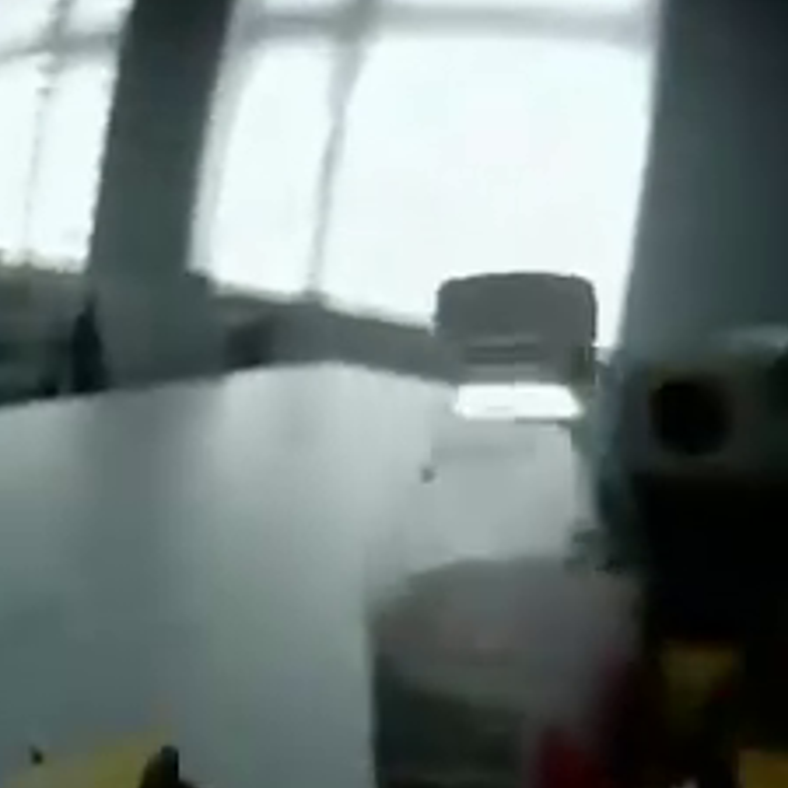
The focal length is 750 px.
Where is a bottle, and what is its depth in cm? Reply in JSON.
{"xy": [499, 632], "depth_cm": 12.2}
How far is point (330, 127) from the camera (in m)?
2.645
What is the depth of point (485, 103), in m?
2.428
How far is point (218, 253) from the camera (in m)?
2.884
